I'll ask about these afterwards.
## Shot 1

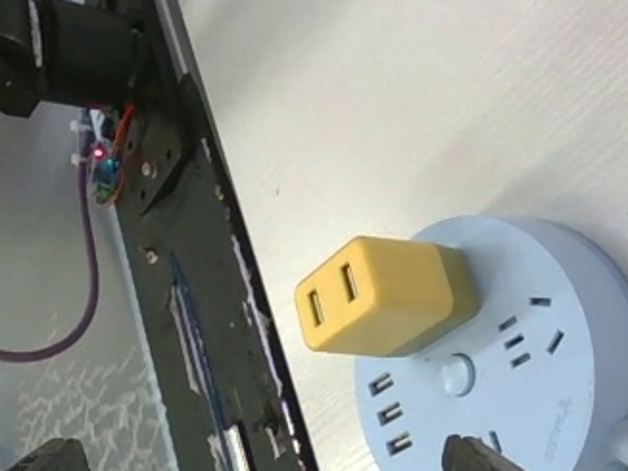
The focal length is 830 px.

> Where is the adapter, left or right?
right
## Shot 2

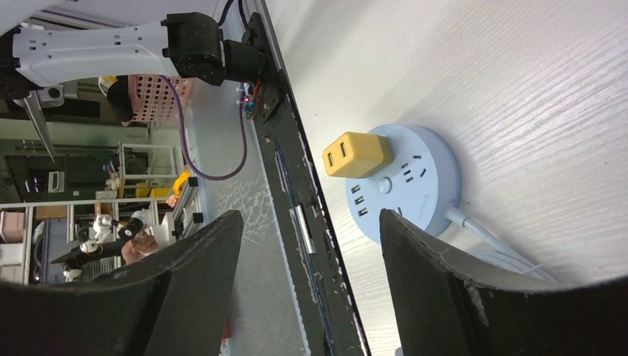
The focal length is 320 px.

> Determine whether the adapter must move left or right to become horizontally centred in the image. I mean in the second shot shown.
left
